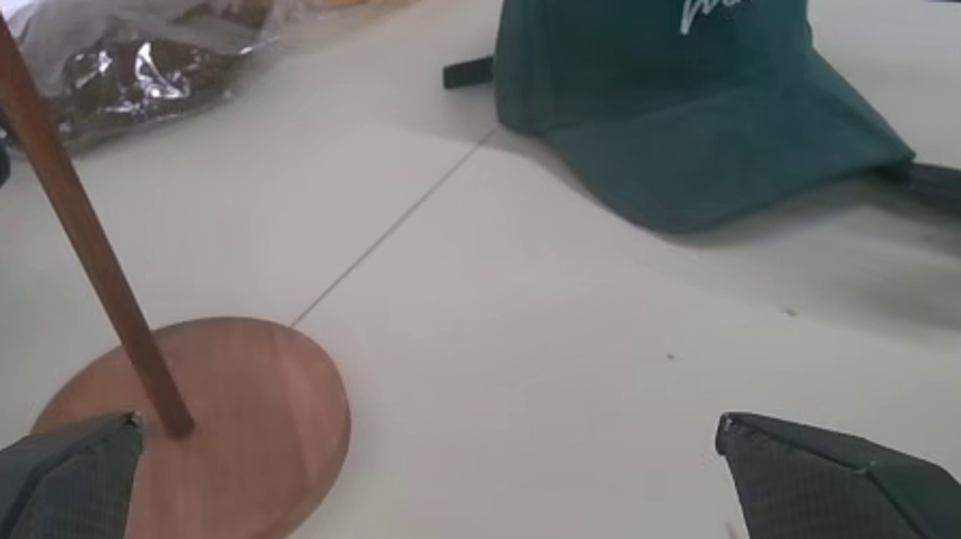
Guess the length of the brim at 697,164. Measure in centimeters. Leave out the unit.
13.6
Please tell me the depth of the hat stand at 242,395 as seen from the camera. Measure in centimeters. Leave out the unit.
35.6
